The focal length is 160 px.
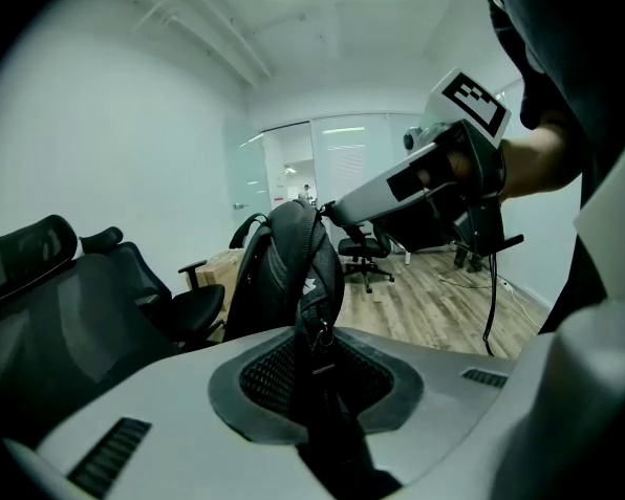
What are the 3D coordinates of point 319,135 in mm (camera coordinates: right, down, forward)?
(123, -2034, 2465)

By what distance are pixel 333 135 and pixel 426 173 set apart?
304.5cm

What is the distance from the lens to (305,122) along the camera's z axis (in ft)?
7.96

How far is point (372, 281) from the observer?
1.86m

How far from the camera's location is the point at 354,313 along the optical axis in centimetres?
134.3

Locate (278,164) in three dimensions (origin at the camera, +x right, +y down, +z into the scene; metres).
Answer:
(-0.683, -1.734, 2.929)

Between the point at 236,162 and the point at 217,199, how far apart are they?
0.77 m

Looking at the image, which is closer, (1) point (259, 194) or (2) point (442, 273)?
(2) point (442, 273)

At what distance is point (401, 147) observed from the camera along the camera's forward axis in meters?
2.25

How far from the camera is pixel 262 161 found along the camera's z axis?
8.990 feet

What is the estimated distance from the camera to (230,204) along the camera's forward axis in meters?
2.12

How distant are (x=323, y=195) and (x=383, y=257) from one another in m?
1.64

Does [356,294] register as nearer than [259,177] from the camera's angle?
Yes

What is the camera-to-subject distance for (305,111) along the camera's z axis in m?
2.33

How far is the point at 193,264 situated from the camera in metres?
1.04

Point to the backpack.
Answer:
[289, 262]

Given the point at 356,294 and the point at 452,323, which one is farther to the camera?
the point at 356,294

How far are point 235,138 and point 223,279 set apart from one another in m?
2.21
